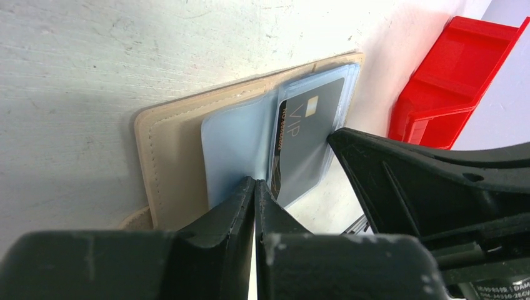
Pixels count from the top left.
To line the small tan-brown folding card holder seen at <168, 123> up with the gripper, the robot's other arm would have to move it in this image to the right.
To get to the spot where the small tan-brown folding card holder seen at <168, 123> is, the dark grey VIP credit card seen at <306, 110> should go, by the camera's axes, 5.7 cm to the left, 1.4 cm down and 5.9 cm back.
